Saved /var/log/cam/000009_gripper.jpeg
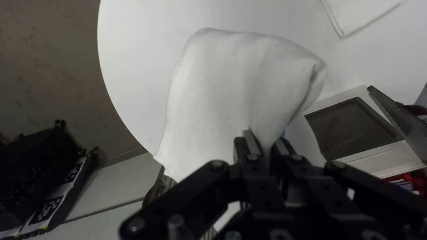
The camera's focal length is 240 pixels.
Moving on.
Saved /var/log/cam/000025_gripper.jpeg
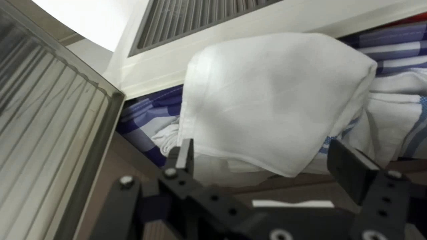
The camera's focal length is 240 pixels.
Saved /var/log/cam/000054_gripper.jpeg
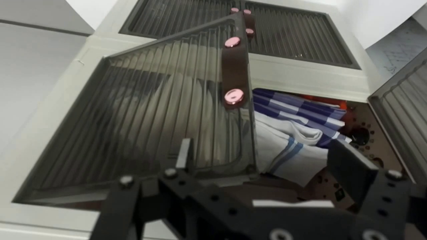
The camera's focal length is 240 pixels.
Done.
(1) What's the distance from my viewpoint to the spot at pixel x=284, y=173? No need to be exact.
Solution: The spot at pixel x=284, y=173 sits about 0.46 m away.
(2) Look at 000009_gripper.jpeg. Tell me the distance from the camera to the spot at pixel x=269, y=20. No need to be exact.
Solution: About 0.63 m from the camera.
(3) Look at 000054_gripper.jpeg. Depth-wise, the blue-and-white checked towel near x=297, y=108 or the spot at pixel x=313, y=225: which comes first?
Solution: the spot at pixel x=313, y=225
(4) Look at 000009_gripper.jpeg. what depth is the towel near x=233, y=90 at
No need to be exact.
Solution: The depth is 0.18 m.
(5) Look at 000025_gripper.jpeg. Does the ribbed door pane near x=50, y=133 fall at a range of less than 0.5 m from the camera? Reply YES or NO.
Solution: YES
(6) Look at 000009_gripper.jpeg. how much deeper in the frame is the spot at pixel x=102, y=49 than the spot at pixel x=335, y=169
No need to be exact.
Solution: Roughly 0.59 m farther from the camera.
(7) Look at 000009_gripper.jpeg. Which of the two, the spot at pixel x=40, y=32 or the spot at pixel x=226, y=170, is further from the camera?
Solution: Looks like the spot at pixel x=40, y=32.
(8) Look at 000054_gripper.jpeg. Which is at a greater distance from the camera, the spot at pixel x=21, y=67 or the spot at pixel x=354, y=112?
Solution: The spot at pixel x=21, y=67 is deeper.
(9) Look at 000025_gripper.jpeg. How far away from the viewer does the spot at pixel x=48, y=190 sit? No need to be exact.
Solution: It's 0.19 m away.
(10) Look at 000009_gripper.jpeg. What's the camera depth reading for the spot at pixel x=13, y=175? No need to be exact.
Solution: Maybe 1.36 m.
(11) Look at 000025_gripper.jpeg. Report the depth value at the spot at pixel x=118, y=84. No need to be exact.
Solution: It's 0.29 m away.
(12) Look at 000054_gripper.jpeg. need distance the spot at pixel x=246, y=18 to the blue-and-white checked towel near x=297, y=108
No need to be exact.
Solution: The distance is about 0.21 m.
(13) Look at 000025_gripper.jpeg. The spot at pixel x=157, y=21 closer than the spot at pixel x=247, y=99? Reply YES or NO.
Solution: NO
